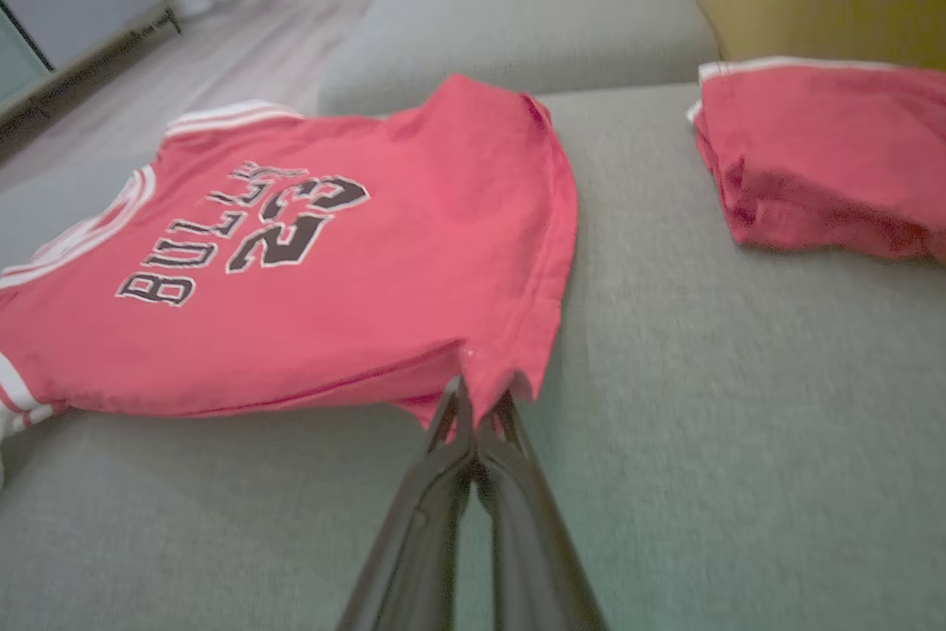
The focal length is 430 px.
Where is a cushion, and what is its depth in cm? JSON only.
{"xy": [530, 45], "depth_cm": 53.7}
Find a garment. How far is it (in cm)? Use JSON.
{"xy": [319, 263], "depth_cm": 24.3}
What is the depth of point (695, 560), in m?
0.153
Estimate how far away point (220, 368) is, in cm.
19.7
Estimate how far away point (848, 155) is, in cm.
20.2
